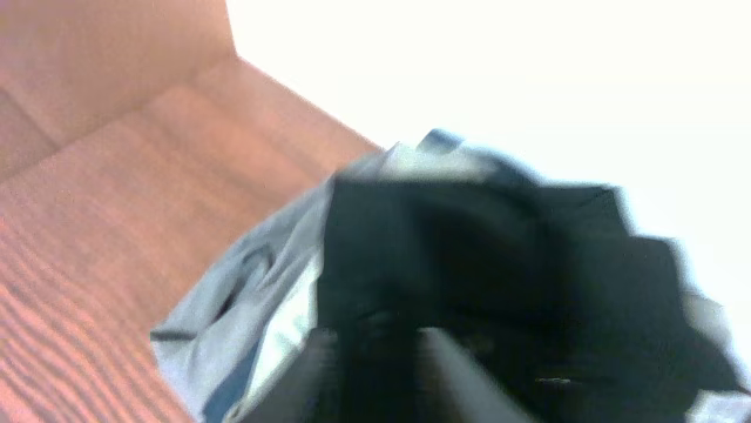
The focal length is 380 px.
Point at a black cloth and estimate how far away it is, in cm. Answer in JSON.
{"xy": [499, 263], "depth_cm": 22.4}
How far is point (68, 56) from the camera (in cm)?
31.6
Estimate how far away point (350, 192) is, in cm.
22.1
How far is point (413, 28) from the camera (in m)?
0.288
